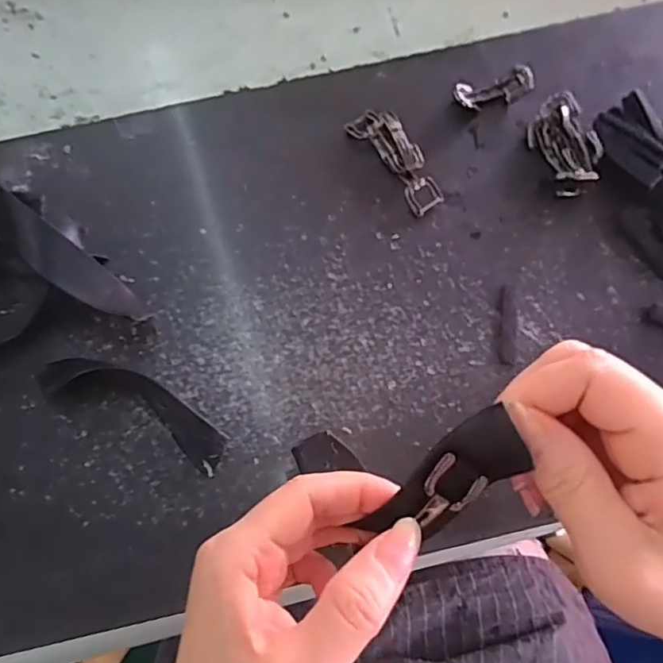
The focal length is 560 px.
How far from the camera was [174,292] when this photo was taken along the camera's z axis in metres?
0.320

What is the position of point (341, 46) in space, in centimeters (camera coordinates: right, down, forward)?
(0.2, -19.9, 43.6)

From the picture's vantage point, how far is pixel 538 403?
0.643 ft

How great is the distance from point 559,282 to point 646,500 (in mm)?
185

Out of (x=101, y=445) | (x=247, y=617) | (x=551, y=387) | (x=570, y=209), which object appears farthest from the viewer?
(x=570, y=209)

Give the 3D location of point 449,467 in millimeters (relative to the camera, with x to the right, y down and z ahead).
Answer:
(39, 48, 197)

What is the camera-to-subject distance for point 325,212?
0.351m

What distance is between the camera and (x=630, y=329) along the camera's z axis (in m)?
0.343

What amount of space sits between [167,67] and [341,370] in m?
0.265

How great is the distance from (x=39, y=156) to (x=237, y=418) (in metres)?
0.208

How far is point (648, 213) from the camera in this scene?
0.365m

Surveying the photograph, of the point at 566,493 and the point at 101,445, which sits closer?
the point at 566,493

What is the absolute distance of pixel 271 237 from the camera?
34.1cm

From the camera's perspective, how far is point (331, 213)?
1.149ft

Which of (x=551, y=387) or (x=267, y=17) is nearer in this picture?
(x=551, y=387)

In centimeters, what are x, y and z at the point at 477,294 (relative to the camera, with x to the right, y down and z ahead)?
(7.9, -1.7, 33.9)

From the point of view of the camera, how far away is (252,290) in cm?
32.6

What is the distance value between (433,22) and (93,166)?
0.880 ft

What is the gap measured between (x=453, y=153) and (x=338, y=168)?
0.070 metres

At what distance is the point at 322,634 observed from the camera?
156 millimetres

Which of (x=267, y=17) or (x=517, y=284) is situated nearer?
(x=517, y=284)

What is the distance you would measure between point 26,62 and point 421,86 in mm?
278

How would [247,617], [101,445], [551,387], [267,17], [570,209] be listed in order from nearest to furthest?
[247,617]
[551,387]
[101,445]
[570,209]
[267,17]
